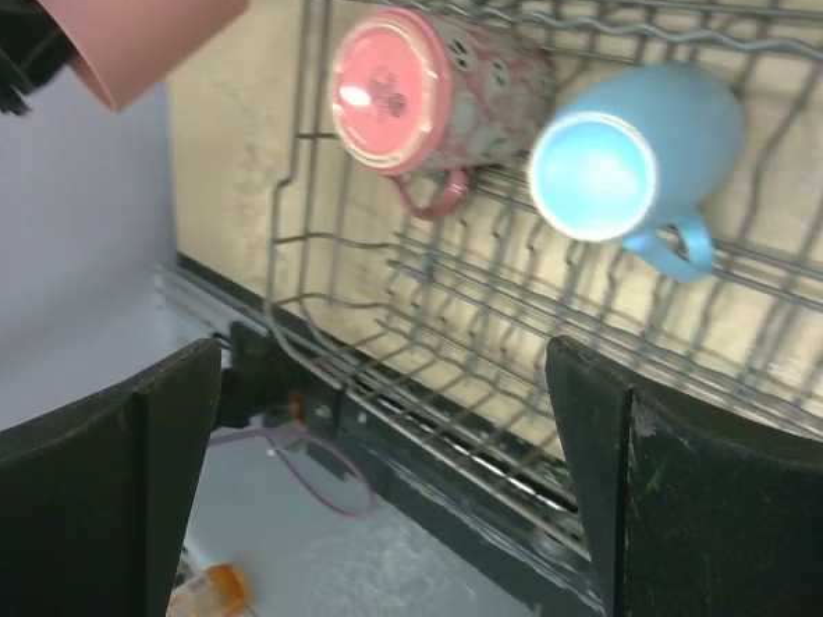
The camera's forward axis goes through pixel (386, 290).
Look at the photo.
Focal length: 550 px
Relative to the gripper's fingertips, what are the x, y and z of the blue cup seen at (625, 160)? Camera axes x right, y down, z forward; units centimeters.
(10.0, -6.9, 7.5)
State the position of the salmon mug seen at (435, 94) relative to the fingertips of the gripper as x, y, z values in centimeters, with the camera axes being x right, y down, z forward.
(2.5, -11.3, 12.1)
